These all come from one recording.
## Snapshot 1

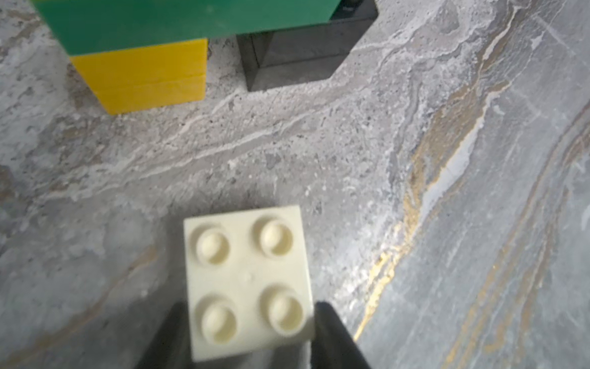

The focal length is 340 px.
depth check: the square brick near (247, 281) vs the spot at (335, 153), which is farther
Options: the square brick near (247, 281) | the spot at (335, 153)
the spot at (335, 153)

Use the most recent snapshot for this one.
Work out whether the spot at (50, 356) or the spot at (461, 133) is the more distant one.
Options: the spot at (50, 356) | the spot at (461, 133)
the spot at (461, 133)

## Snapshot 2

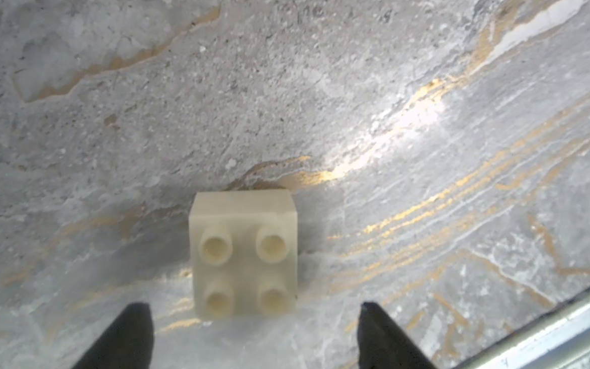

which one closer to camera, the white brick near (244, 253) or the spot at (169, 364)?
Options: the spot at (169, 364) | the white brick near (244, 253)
the white brick near (244, 253)

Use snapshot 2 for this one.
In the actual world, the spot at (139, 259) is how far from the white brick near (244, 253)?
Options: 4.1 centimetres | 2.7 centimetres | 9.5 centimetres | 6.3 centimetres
4.1 centimetres

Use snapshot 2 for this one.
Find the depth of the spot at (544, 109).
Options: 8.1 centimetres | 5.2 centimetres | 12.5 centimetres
12.5 centimetres

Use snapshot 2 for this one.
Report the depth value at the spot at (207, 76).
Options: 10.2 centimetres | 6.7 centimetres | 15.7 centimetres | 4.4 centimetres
10.2 centimetres

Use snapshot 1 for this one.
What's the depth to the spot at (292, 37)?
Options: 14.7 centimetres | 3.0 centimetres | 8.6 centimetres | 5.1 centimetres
8.6 centimetres

